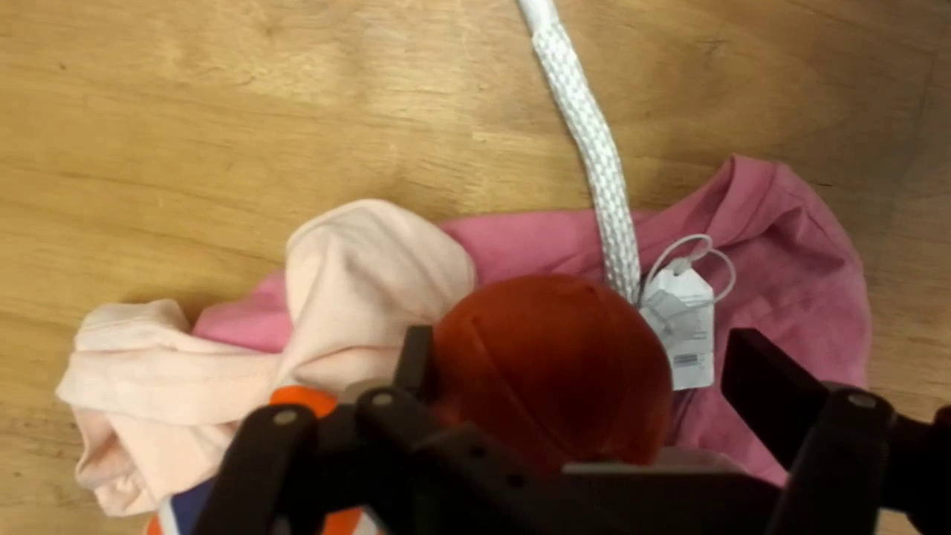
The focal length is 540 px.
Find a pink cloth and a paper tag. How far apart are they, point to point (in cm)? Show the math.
Pink cloth: pixel (797, 298), depth ≈ 20.7 cm
Paper tag: pixel (678, 294), depth ≈ 20.6 cm
Offset across the image ≈ 4.6 cm
Depth offset = 20.7 − 20.6 = 0.1 cm
Distance = √(offset across the image² + depth offset²) = √(4.6² + 0.1²) = 4.6 cm
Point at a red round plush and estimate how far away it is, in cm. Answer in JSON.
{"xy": [553, 368], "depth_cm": 15.2}
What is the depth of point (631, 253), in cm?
20.8
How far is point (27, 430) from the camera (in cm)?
25.6
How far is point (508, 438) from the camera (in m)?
0.14
